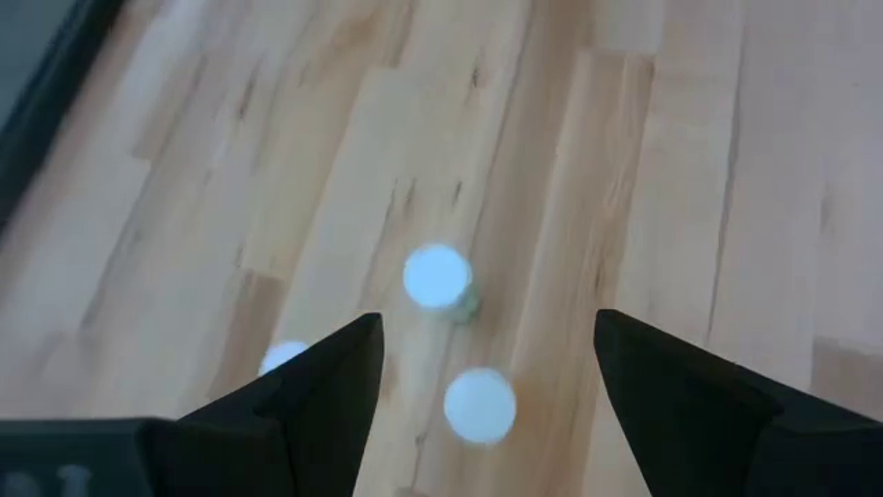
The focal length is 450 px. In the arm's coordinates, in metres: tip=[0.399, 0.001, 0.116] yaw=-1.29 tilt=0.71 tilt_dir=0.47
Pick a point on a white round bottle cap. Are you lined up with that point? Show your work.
White round bottle cap: pixel (479, 395)
Going straight down, the gripper lands at: (506, 373)
Gap right in the image ≈ -0.009 m
Gap up in the image ≈ -0.012 m
Image right, in the arm's axes = (cos(yaw), sin(yaw)) = (cos(-1.29), sin(-1.29)) = (0.277, -0.961)
Image up, in the arm's axes = (-sin(yaw), cos(yaw)) = (0.961, 0.277)
Move = gap right · image right + gap up · image up = -0.009 · (0.277, -0.961) + (-0.012) · (0.961, 0.277) = (-0.014, 0.005) m
New position = tip + move = (0.399, 0.001) + (-0.014, 0.005) = (0.385, 0.006) m
Length of the move = √((-0.014)² + 0.005²) = 0.015 m
Lined up (within 0.02 m)? 0.015 < 0.02, so yes
